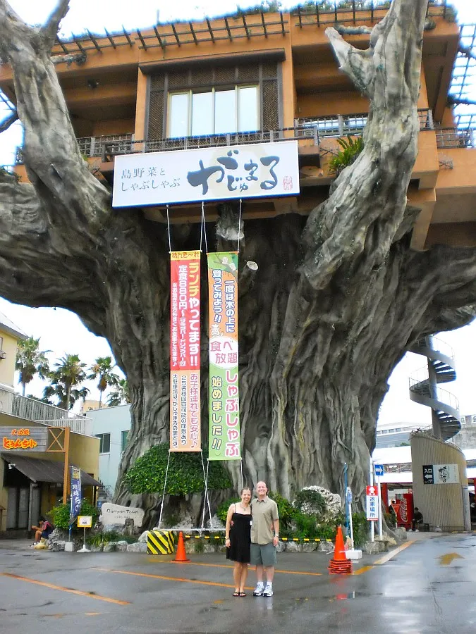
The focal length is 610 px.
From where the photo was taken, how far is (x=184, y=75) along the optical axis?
18797 mm

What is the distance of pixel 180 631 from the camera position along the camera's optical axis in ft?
17.7

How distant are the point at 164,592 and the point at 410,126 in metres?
11.3

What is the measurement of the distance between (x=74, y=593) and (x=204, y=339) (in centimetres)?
1194

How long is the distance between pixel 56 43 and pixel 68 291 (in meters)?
7.92

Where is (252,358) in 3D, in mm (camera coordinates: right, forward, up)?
(448, 19297, -1332)

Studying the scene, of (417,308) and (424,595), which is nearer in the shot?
(424,595)

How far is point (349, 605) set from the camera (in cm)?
655

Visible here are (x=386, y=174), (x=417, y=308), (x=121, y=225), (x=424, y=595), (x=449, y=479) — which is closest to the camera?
(x=424, y=595)

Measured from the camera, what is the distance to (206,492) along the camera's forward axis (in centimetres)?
1573

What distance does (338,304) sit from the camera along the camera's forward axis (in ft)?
58.0

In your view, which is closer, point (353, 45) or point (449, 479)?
point (353, 45)

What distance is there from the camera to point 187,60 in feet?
60.6

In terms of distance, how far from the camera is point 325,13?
18.7 meters

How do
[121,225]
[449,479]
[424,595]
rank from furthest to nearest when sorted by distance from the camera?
[449,479], [121,225], [424,595]

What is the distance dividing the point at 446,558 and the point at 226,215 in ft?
33.3

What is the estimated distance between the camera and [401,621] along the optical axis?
563cm

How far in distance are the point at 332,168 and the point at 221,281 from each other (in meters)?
4.28

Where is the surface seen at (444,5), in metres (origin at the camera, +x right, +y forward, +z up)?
(6.17, 18.14, 9.32)

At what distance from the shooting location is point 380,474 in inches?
547

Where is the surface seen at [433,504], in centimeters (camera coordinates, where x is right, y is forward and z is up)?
(864, 2688, -831)

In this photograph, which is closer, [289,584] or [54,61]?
[289,584]

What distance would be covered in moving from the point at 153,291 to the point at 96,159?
13.8 ft
